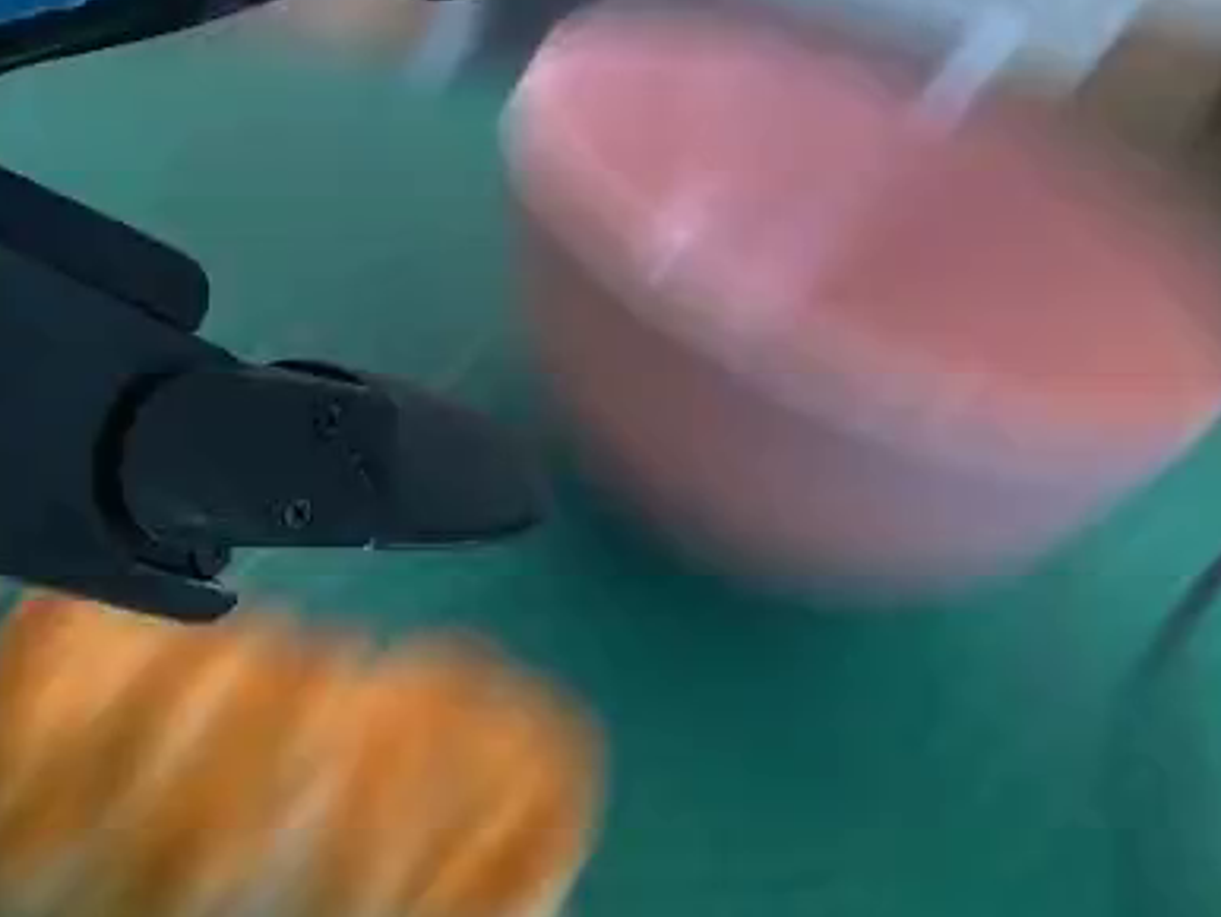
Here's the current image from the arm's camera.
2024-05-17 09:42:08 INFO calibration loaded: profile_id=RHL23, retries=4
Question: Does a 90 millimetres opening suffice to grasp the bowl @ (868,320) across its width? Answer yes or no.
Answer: No

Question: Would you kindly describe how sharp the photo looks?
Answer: The objects on the surface are strongly blurred, while the dark gripper is fairly sharp.

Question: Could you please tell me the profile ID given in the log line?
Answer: RHL23

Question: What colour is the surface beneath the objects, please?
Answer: Green.

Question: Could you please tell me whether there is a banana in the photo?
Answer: No, there isn't.

